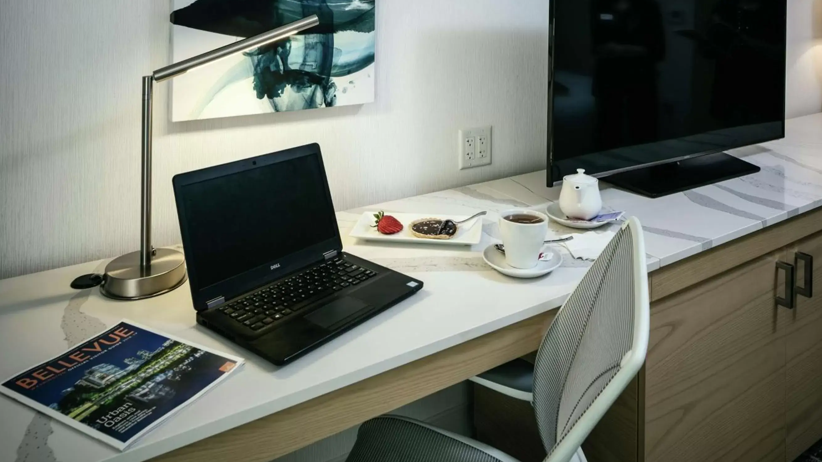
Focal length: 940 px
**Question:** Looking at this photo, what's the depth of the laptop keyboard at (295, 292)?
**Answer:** The camera is 147.5 centimeters from the laptop keyboard at (295, 292).

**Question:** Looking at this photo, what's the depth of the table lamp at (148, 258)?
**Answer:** The camera is 150.8 centimeters from the table lamp at (148, 258).

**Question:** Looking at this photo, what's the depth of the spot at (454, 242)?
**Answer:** The camera is 169.7 centimeters from the spot at (454, 242).

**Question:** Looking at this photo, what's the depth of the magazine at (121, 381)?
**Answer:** The camera is 124.4 centimeters from the magazine at (121, 381).

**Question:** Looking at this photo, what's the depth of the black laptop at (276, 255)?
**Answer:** The camera is 152.6 centimeters from the black laptop at (276, 255).

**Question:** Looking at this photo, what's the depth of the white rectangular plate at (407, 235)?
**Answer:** The camera is 173.0 centimeters from the white rectangular plate at (407, 235).

